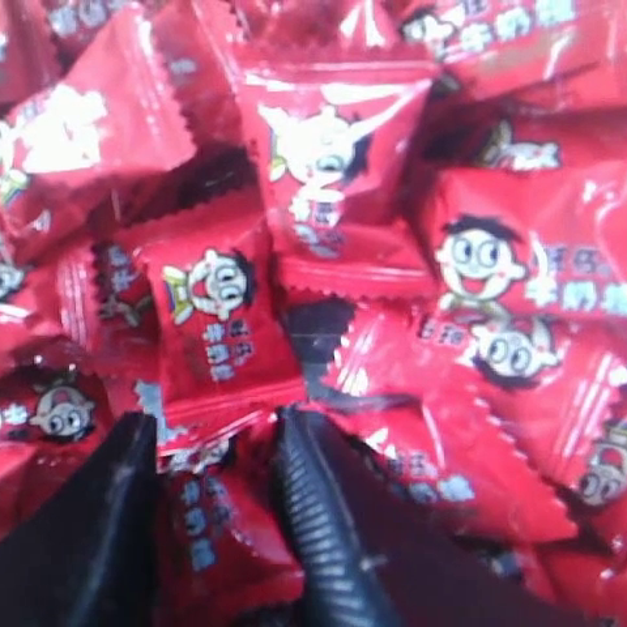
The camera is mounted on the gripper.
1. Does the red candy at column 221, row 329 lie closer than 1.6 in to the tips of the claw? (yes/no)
yes
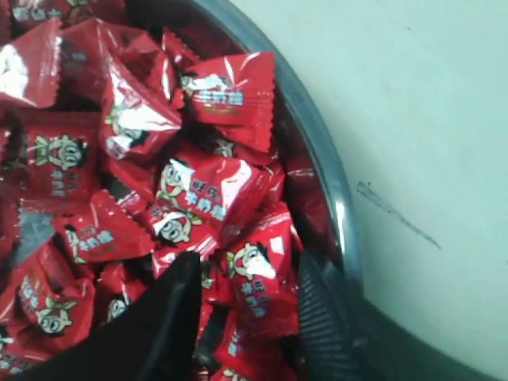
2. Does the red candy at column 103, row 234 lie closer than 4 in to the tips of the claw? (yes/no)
yes
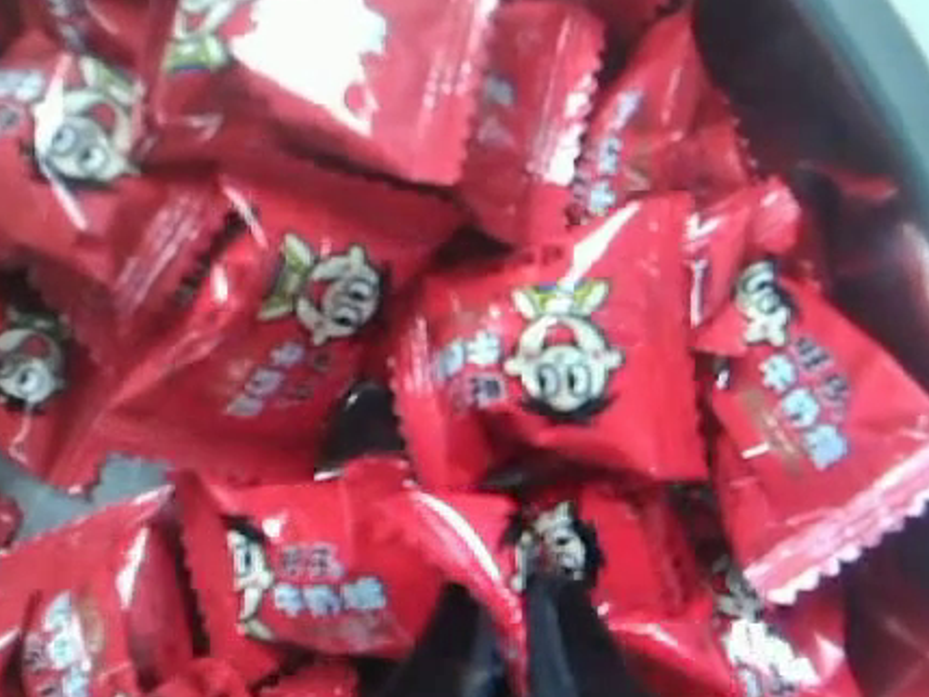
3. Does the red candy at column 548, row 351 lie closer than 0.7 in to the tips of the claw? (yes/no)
no
